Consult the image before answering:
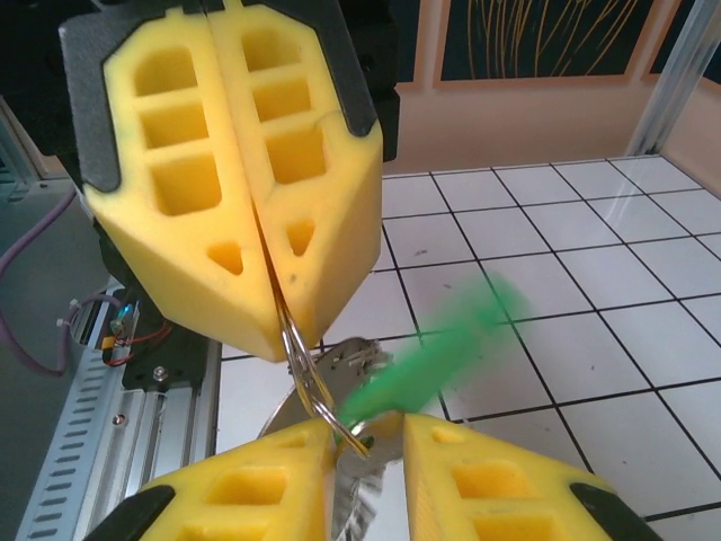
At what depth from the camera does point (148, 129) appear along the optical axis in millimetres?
77

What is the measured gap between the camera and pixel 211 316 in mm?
76

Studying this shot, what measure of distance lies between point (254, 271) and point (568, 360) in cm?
43.6

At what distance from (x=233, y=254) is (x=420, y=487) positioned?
47mm

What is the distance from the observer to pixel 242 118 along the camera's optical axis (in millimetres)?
76

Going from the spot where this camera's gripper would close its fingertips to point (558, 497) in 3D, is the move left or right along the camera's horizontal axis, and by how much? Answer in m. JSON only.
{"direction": "right", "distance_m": 0.025}

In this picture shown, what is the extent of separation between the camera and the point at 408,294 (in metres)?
0.50

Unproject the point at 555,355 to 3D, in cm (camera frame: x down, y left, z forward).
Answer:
(7.9, -19.4, 43.8)

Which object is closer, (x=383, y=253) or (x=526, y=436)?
(x=526, y=436)

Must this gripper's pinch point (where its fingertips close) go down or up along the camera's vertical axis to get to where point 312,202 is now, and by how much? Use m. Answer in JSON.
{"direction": "up", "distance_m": 0.046}

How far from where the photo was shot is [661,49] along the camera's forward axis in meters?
0.69

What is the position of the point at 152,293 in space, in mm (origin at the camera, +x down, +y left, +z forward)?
(3, 39, 83)

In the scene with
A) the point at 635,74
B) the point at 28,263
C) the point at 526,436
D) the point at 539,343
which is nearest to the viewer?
the point at 526,436

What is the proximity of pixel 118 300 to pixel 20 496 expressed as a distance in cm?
20.4

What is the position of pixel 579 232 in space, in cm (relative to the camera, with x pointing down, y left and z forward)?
(-5.6, -28.9, 58.2)

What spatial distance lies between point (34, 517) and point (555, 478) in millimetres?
403

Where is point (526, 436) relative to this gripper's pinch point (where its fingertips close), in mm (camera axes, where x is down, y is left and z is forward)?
(103, -140, 284)

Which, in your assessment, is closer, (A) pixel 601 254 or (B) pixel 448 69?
(A) pixel 601 254

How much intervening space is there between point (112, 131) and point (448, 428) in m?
0.08

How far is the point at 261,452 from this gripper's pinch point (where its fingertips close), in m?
0.03

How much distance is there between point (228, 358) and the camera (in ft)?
1.41

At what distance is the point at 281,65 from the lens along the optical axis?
0.09m

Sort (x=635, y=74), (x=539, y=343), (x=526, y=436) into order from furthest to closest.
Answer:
(x=635, y=74), (x=539, y=343), (x=526, y=436)

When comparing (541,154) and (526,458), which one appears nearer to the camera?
(526,458)

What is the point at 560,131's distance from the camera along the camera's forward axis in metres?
0.76

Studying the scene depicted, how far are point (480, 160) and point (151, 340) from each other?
590mm

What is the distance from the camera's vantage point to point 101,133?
0.07m
